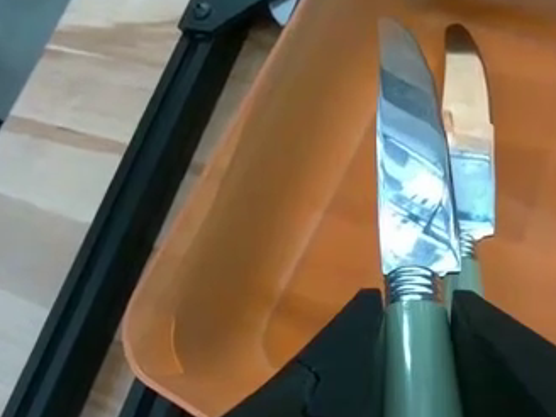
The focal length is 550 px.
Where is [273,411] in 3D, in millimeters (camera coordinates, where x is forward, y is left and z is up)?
(61, 0, -22)

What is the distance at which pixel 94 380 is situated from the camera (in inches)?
9.76

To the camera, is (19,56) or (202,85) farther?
(19,56)

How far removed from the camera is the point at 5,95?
1758mm

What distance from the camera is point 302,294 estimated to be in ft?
0.719

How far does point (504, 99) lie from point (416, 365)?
0.524ft

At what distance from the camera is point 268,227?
0.211 metres

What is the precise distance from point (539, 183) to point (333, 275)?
0.087 m

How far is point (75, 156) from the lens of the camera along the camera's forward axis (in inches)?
11.94

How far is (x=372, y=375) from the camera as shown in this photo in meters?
0.070

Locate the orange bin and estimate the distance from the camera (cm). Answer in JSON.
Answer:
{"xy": [246, 270], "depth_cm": 20.9}

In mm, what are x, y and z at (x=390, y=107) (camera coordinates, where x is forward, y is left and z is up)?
(122, -26, 23)

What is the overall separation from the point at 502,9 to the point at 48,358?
0.757 ft

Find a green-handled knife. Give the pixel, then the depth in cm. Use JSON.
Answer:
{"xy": [409, 270], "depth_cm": 9.8}

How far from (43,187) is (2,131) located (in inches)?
2.12

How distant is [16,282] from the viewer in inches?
11.45

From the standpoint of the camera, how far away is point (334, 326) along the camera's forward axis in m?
0.086

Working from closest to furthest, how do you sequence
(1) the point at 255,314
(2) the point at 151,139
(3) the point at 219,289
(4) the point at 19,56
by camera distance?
(3) the point at 219,289
(1) the point at 255,314
(2) the point at 151,139
(4) the point at 19,56

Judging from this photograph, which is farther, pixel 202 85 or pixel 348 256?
pixel 202 85
